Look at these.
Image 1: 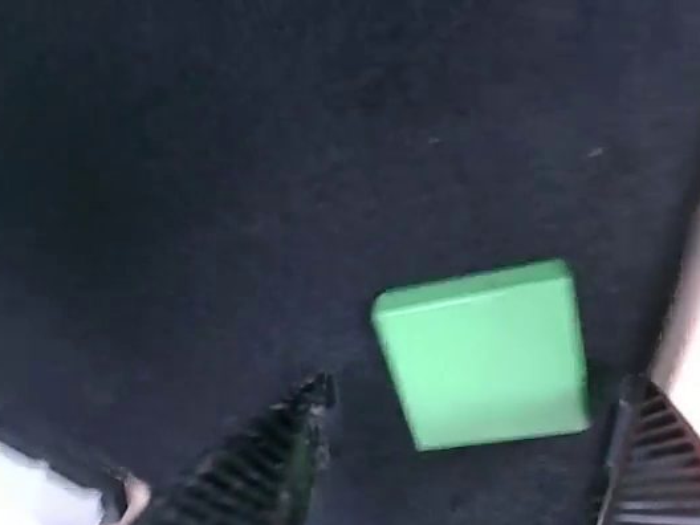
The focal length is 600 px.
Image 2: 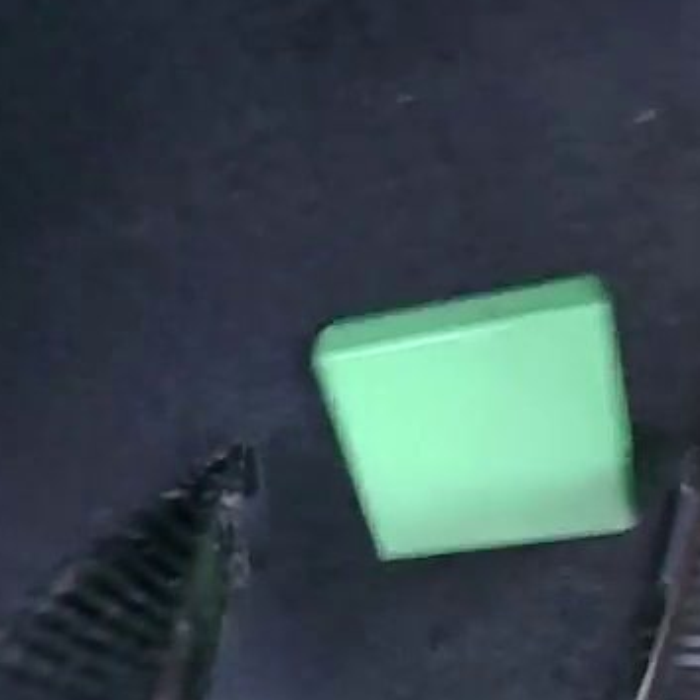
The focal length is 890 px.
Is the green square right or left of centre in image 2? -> right
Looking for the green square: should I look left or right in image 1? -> right
